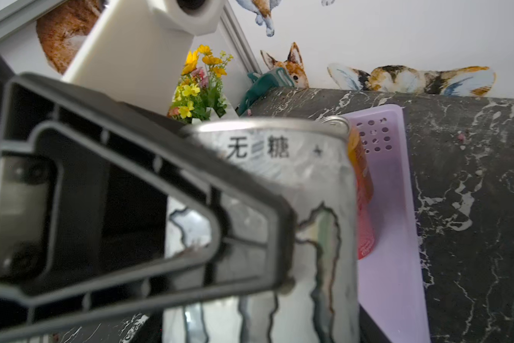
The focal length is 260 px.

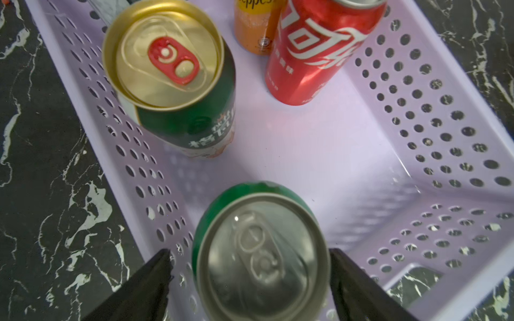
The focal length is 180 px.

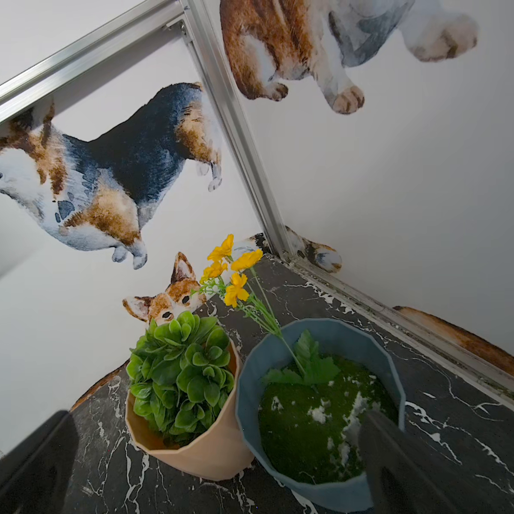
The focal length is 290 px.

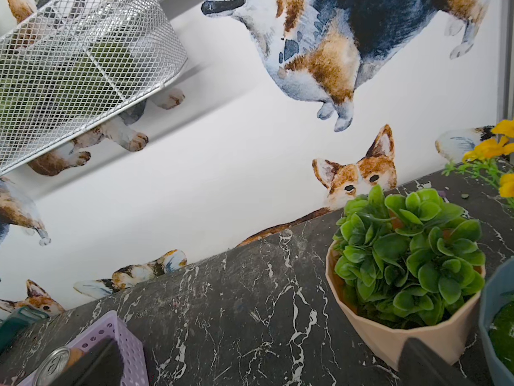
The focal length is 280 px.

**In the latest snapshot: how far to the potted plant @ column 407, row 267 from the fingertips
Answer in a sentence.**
The distance from the fingertips to the potted plant @ column 407, row 267 is 7.3 in.

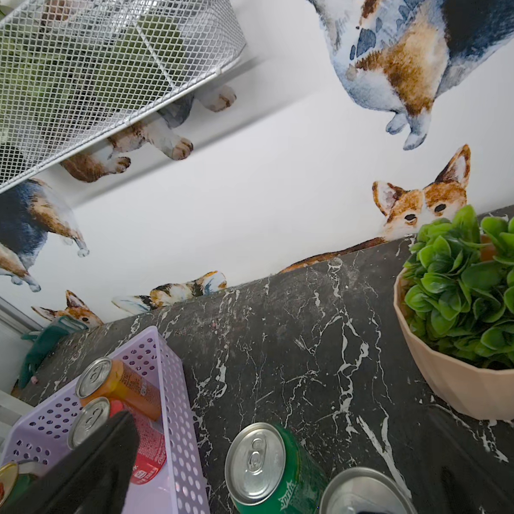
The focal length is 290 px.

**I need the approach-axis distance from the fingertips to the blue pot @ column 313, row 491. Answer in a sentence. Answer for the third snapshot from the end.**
The blue pot @ column 313, row 491 lies ahead of the gripper tips, along the gripper axis, by 1.9 in.

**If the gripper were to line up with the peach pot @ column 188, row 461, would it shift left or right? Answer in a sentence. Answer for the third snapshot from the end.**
To center on the peach pot @ column 188, row 461, the arm must translate left.

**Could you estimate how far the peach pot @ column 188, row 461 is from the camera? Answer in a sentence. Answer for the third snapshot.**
The z-distance from the camera to the peach pot @ column 188, row 461 is 10.6 in.

